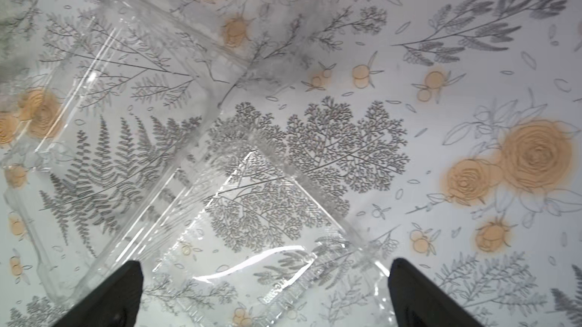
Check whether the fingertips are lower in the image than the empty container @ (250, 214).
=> yes
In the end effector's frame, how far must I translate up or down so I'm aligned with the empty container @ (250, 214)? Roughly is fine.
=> down by 5 centimetres
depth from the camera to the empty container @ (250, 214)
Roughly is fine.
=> 19 centimetres
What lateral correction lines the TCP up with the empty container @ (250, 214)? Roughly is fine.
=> left by 1 centimetre
